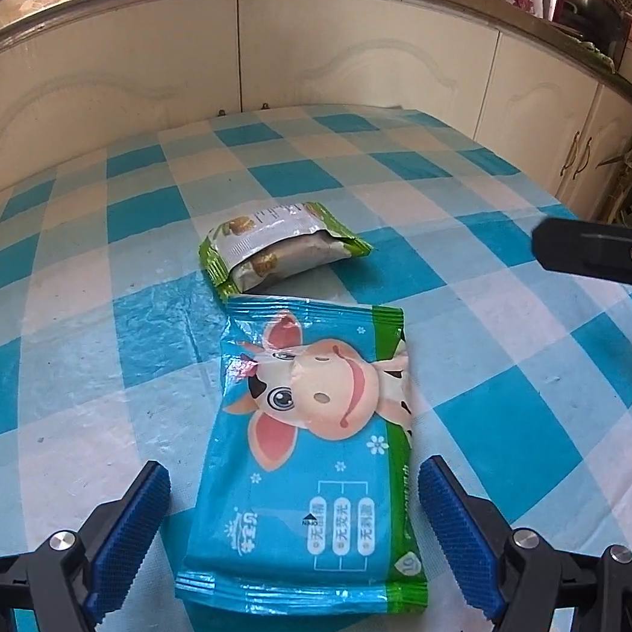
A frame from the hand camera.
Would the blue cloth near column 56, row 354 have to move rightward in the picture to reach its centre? Yes
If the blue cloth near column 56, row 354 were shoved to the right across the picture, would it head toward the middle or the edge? The middle
